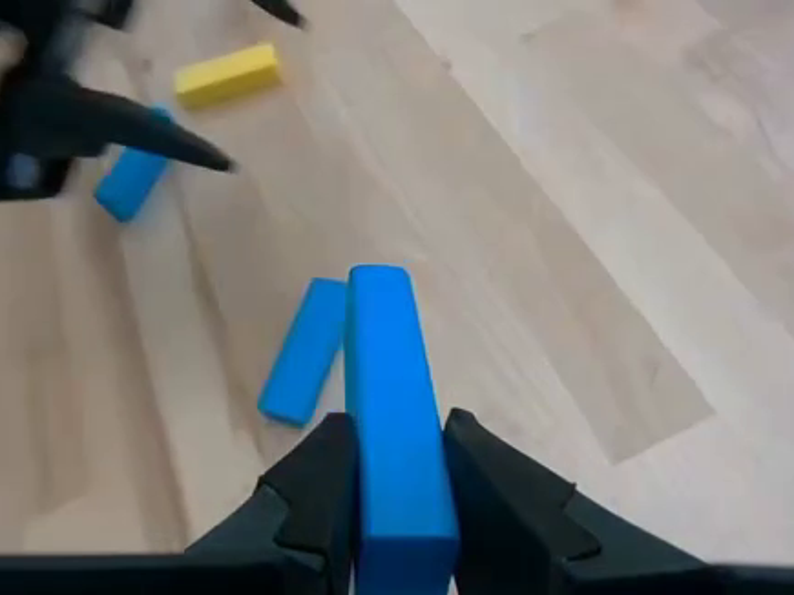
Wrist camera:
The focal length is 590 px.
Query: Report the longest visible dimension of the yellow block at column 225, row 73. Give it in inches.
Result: 3.0 in.
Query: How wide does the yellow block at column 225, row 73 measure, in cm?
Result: 2.9 cm.
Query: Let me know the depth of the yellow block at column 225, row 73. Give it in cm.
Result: 40.1 cm.
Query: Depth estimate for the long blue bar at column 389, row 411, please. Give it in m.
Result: 0.103 m.
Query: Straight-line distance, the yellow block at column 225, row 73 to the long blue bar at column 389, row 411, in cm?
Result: 36.6 cm.
